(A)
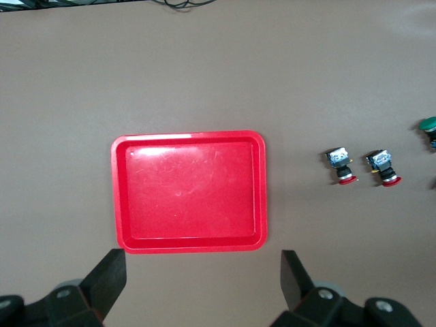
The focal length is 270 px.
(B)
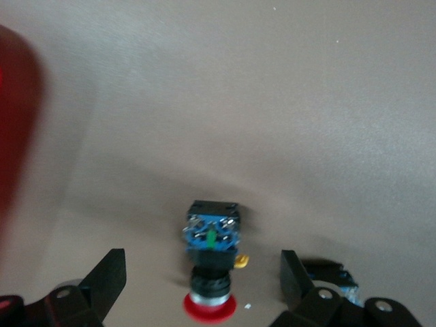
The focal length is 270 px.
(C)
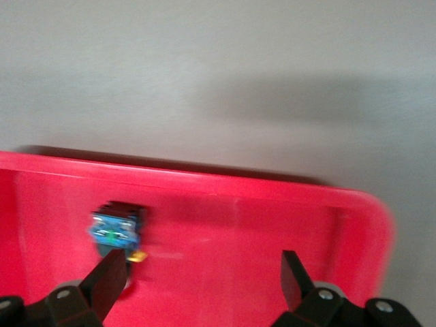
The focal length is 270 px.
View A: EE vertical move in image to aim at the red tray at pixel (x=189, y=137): up
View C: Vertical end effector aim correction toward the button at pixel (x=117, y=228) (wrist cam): up
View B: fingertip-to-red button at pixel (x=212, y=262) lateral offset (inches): right by 0.2
